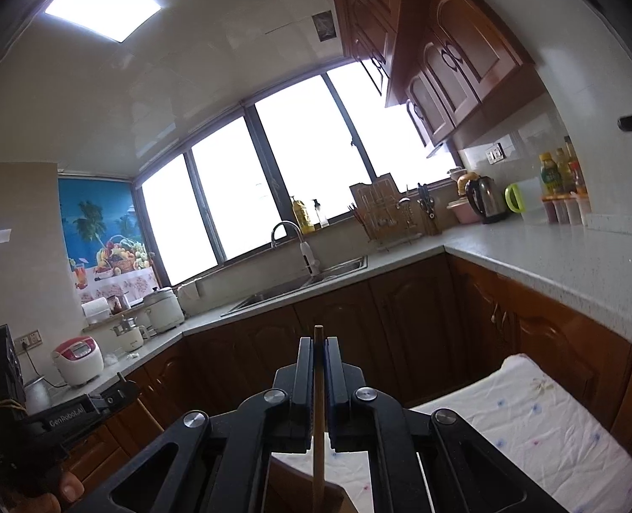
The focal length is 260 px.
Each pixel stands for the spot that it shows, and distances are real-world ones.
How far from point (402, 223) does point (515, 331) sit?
0.880 metres

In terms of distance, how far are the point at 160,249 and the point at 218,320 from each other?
3.750 ft

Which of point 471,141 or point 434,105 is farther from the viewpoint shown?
point 471,141

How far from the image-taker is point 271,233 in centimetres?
151.4

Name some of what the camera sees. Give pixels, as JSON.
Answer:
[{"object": "kitchen desk", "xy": [542, 258]}]

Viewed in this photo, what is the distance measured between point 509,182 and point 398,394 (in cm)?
113.4

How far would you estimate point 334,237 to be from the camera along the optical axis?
1.487m

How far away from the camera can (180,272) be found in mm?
1835

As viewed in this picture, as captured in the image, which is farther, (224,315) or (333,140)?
(333,140)

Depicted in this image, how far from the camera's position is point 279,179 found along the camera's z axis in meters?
1.612

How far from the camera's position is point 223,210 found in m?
1.718

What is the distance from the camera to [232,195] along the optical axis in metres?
1.696

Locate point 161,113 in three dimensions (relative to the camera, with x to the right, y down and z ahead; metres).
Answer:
(-1.023, -0.986, 1.330)

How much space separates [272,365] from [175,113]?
170.3cm

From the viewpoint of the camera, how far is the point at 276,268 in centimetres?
156.5

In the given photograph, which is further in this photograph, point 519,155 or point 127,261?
point 127,261

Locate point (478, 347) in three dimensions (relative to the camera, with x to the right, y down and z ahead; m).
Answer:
(0.594, 0.319, 0.772)

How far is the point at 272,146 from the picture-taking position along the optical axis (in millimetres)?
1619
